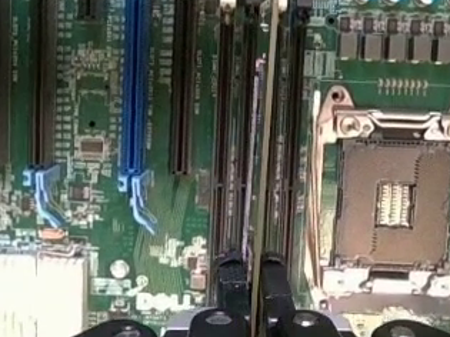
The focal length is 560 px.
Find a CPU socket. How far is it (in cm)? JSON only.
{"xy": [400, 196], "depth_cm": 24.7}
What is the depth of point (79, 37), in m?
0.25
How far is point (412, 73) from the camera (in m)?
0.24
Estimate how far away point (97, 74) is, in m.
0.25
